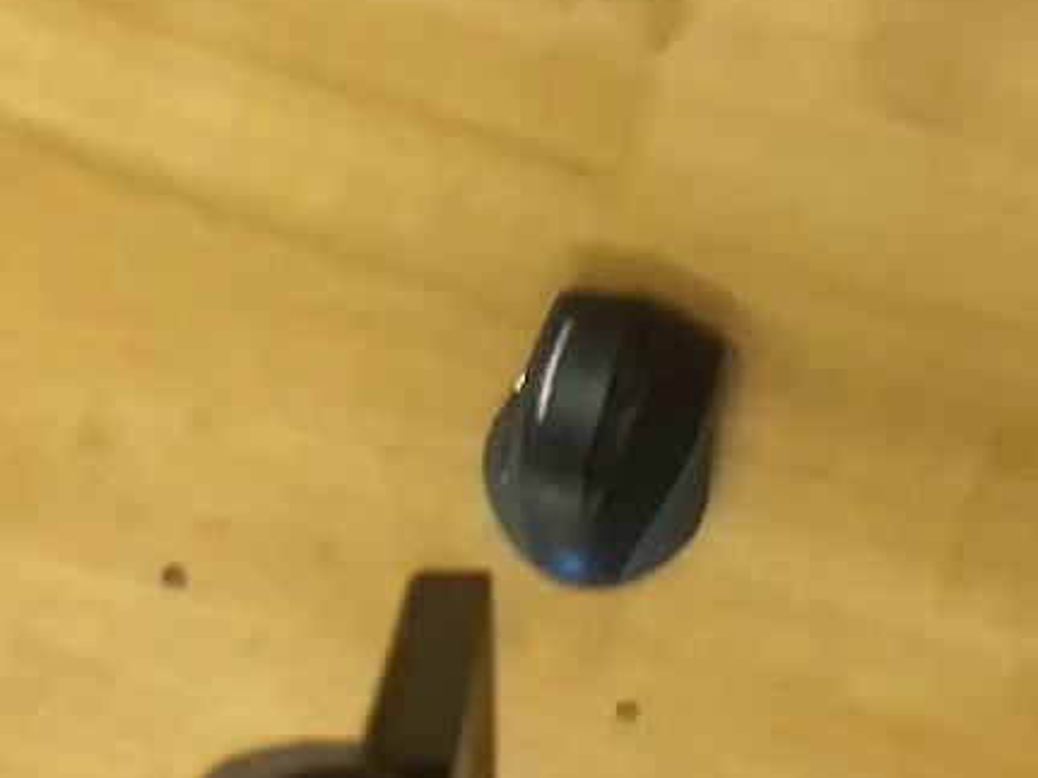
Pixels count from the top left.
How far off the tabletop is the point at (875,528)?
Approx. 0 mm
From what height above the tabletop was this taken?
Approx. 500 mm
